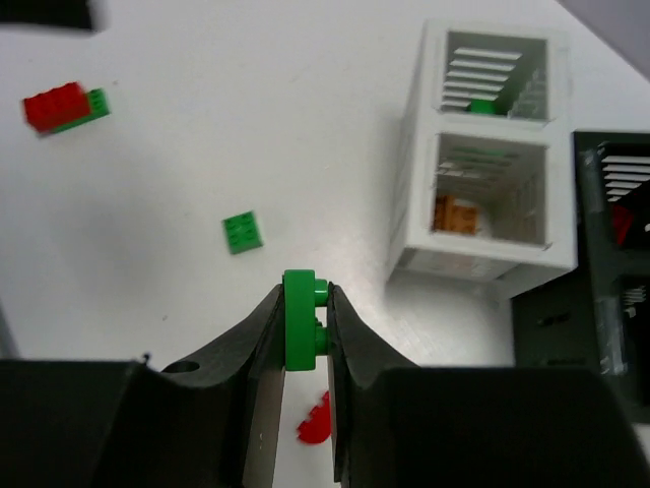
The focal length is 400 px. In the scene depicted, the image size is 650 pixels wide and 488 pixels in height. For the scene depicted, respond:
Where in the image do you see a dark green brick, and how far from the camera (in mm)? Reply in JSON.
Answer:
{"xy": [301, 329], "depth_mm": 125}

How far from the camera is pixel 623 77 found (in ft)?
1.416

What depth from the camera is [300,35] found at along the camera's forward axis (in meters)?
0.473

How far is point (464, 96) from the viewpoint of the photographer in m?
0.367

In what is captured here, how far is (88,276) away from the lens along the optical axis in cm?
39.9

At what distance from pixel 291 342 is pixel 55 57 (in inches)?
21.73

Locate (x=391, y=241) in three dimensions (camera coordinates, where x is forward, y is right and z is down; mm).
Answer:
(363, 60, -8)

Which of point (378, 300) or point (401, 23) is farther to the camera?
point (401, 23)

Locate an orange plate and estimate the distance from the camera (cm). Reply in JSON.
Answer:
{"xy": [456, 216], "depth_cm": 36.0}

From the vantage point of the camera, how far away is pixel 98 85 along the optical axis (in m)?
0.468

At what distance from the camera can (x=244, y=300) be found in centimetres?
38.2

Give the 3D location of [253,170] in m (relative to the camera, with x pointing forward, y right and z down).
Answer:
(0.423, -0.076, -0.084)

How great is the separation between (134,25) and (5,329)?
381 millimetres

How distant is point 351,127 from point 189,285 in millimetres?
237

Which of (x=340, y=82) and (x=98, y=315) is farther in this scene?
(x=340, y=82)

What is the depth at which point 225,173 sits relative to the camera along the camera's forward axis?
42.4 centimetres

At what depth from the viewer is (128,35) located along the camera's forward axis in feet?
1.601

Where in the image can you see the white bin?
(478,266)

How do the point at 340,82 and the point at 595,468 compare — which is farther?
the point at 340,82

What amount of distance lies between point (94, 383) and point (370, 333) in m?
0.072
